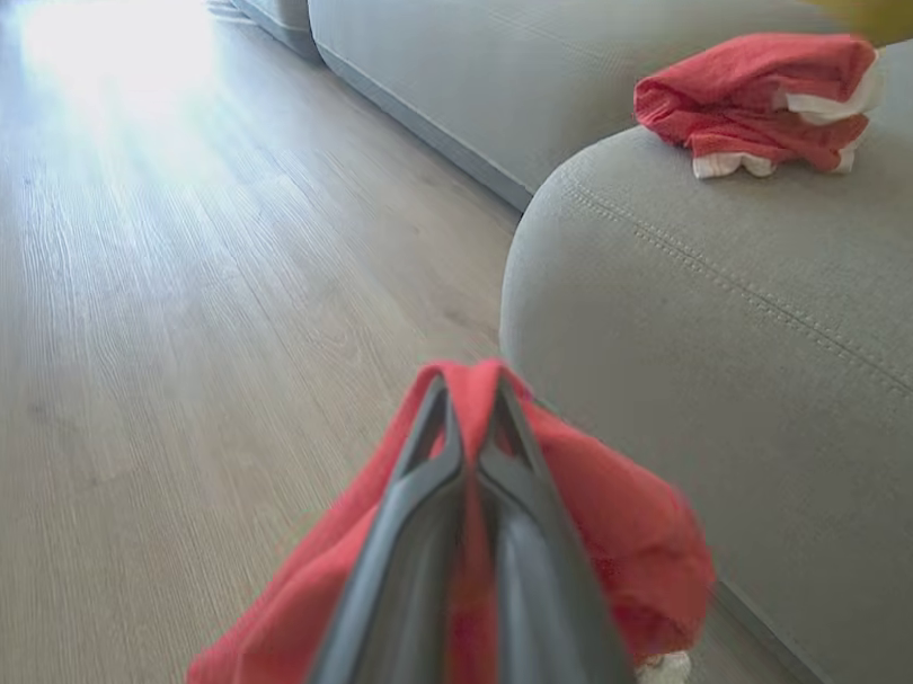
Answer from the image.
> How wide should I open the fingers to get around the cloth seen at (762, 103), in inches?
Roughly 4.0 in.
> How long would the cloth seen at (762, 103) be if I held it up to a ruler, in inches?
Roughly 7.0 in.
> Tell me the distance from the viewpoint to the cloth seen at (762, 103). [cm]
Roughly 40.5 cm.
